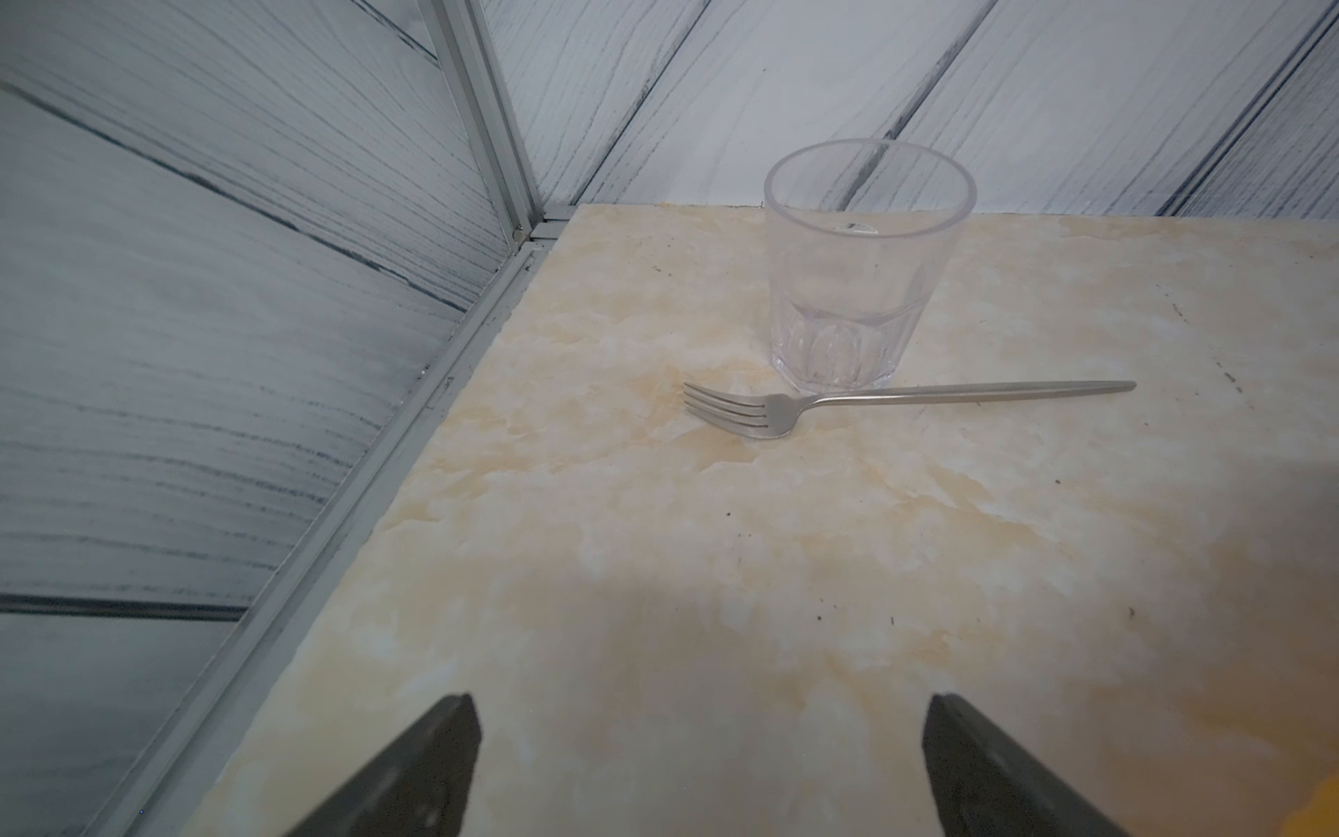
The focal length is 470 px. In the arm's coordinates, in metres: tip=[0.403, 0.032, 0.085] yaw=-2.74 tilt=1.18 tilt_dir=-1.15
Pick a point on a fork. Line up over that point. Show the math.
Fork: at (760, 416)
Going straight down, the gripper lands at: (693, 759)
Gap right in the picture ≈ 0.036 m
Gap up in the picture ≈ 0.134 m
Picture right, in the arm's axes = (cos(yaw), sin(yaw)) = (cos(-2.74), sin(-2.74)) = (-0.920, -0.391)
Picture up, in the arm's axes = (-sin(yaw), cos(yaw)) = (0.391, -0.920)
Move = gap right * picture right + gap up * picture up = 0.036 * (-0.920, -0.391) + 0.134 * (0.391, -0.920) = (0.019, -0.137) m
Goal = tip + move = (0.403, 0.032) + (0.019, -0.137) = (0.422, -0.105) m
Length of the move = sqrt(0.019^2 + (-0.137)^2) = 0.138 m
Already lined up (within 0.02 m)? 0.138 >= 0.02, so no
